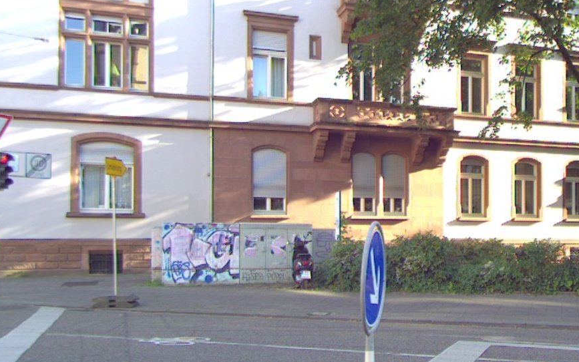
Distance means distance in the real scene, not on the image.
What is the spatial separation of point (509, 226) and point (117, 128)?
14732 mm

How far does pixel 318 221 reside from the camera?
23.2 meters

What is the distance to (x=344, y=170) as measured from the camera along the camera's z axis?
2350 cm

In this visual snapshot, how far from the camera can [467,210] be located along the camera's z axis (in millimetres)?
24906

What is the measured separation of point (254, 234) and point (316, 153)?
5.86m

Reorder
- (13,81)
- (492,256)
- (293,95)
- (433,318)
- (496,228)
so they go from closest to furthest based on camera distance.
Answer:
(433,318), (492,256), (13,81), (293,95), (496,228)

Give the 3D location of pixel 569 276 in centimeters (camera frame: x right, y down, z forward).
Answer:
(638, 207, 1421)

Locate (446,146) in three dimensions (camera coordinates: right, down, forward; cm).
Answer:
(599, -126, 2462)

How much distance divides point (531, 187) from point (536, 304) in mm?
14243

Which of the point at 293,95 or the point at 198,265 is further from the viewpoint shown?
the point at 293,95

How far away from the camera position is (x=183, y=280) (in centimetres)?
1795

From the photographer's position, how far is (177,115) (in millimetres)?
22369

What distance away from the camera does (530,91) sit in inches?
1015

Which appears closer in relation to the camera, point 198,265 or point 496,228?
point 198,265

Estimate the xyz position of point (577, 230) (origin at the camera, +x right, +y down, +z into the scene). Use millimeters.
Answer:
(11838, 1897, 25686)

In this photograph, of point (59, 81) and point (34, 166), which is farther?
point (59, 81)

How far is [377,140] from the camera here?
78.2 ft

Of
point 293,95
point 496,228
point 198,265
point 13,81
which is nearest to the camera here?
point 198,265

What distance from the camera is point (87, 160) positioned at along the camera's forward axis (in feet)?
72.9

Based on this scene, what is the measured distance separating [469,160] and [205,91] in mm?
10385

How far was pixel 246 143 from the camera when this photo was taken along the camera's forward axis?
2286cm

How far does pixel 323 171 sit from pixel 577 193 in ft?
37.4

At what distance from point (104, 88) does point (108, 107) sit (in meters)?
0.58
